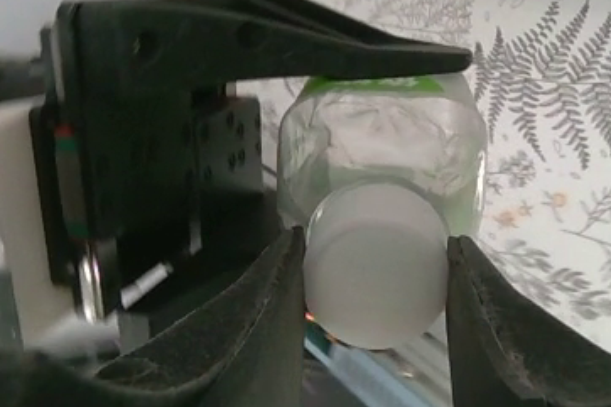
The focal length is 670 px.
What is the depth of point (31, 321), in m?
0.161
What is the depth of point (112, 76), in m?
0.156
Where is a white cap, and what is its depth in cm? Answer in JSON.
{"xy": [375, 269], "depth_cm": 13.8}
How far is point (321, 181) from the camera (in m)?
0.181
